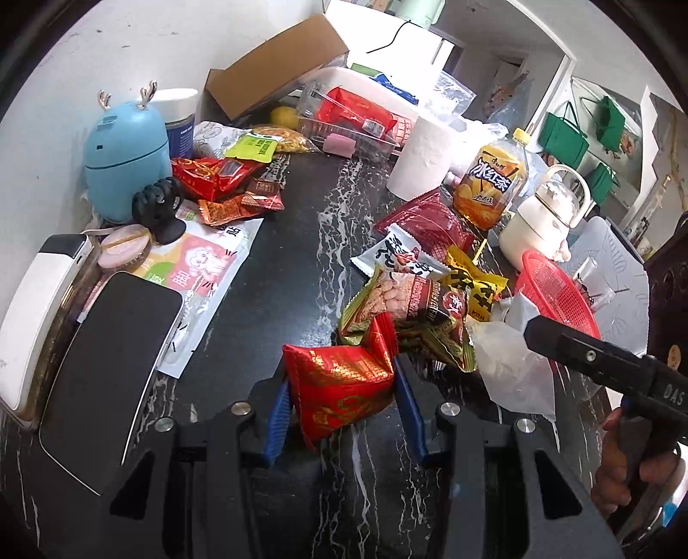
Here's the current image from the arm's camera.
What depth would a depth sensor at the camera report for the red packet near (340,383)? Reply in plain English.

I'd estimate 9.5 centimeters.

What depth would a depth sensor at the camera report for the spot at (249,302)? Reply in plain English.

I'd estimate 18.0 centimeters.

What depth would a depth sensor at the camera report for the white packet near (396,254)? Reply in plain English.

I'd estimate 22.5 centimeters.

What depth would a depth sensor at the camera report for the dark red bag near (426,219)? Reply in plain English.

I'd estimate 25.8 centimeters.

